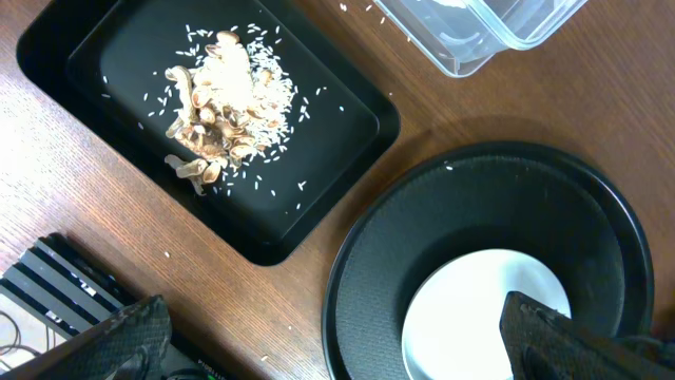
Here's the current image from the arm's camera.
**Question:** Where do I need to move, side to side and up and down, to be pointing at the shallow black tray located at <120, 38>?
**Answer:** Left: 19.6 cm, up: 6.1 cm

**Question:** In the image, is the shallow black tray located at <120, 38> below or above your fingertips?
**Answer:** Above

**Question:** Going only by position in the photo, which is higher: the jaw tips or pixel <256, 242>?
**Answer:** Pixel <256, 242>

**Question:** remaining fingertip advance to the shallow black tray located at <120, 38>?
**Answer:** 26.3 cm

